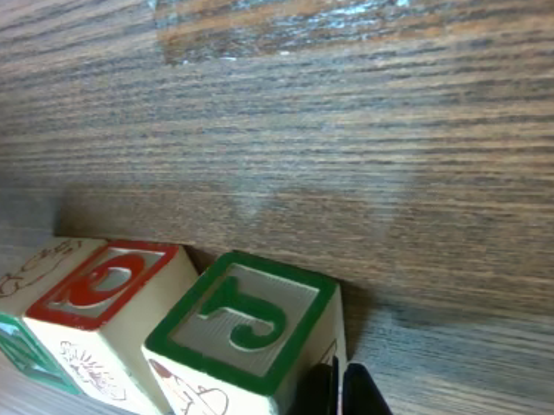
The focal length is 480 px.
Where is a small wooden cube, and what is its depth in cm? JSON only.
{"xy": [93, 319], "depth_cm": 10.1}
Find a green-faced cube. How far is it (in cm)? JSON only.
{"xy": [250, 328], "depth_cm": 9.1}
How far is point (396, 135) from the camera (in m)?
0.074
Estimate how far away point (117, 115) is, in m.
0.100
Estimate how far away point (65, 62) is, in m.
0.097
